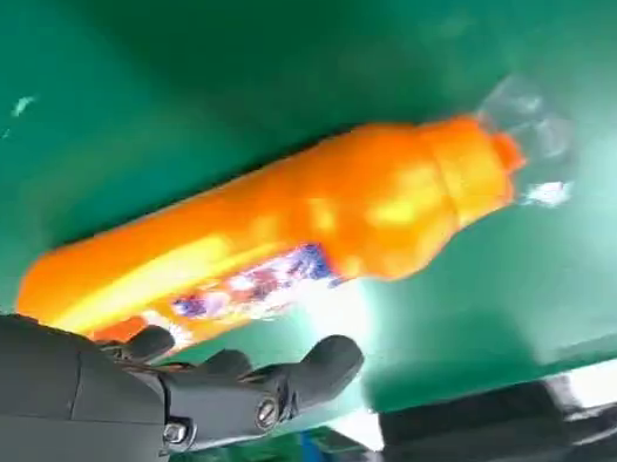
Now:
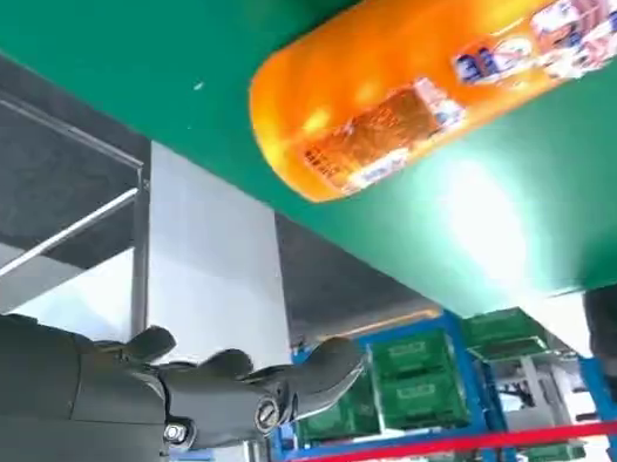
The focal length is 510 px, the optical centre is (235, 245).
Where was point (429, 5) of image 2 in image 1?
[155, 255]
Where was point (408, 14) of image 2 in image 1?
[140, 258]
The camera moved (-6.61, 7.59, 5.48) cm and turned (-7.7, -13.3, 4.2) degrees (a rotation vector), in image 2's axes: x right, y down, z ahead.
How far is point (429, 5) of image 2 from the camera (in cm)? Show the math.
Same point in image 1: (155, 255)
Lens distortion: small
Without the rotation = (155, 255) rotated by (7.7, 13.3, -4.2) degrees = (272, 188)
Shift in y = 188 − 5 = 183 px
Pixels from centre = 188 − 245 = -57 px
Depth = (focal length × move down − pixels from centre × move ahead) / shift = (510 × 7.59 − (-57) × 5.48) / 183 = (3870.9 − (-312.36)) / 183 = 4183.26 / 183 = 22.9 cm
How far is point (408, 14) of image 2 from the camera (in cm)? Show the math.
Same point in image 1: (140, 258)
Lens distortion: small
Without the rotation = (140, 258) rotated by (7.7, 13.3, -4.2) degrees = (258, 192)
Shift in y = 192 − 14 = 178 px
Pixels from centre = 192 − 245 = -53 px
Depth = (focal length × move down − pixels from centre × move ahead) / shift = (510 × 7.59 − (-53) × 5.48) / 178 = (3870.9 − (-290.44)) / 178 = 4161.34 / 178 = 23.4 cm
